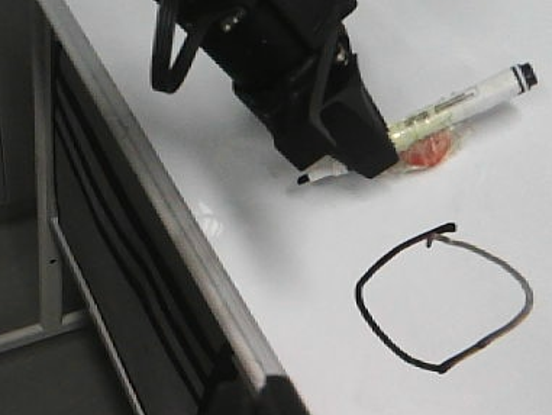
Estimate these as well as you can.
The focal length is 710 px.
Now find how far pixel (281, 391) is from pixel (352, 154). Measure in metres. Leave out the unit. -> 0.285
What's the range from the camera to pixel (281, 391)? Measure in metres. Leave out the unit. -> 0.107
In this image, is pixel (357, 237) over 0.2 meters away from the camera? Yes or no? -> Yes.
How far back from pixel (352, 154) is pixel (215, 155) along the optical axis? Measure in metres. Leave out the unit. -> 0.080
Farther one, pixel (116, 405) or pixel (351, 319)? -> pixel (116, 405)
